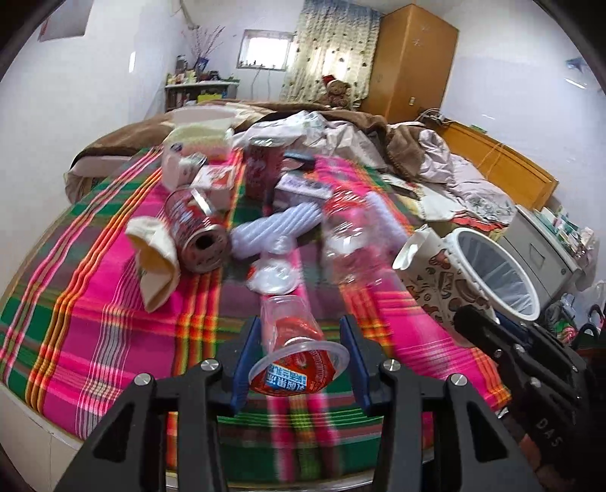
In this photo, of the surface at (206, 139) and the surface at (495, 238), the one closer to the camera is the surface at (206, 139).
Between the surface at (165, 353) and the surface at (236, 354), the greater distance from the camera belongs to the surface at (165, 353).
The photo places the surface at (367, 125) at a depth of 32.9 in.
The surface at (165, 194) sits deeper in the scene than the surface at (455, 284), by 6.9 in.
